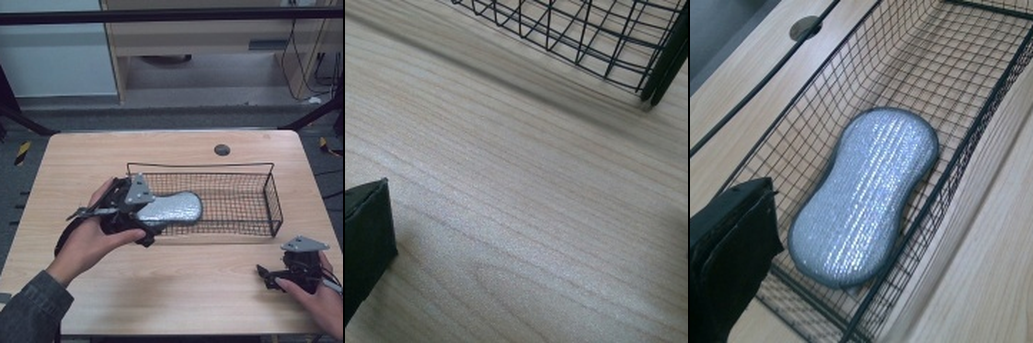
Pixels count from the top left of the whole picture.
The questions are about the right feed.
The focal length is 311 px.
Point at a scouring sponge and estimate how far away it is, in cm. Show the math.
Location: (866, 196)
Endpoints: (819, 282), (905, 111)
Span in pixels = sqrt((905 - 819)**2 + (282 - 111)**2) = 191 px
Actual span ~ 17.0 cm
Depth = focal length * actual span / span in pixels = 311 * 17.0 / 191 = 27.7 cm
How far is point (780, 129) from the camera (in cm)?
35.3
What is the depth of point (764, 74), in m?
0.406
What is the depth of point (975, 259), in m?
0.243
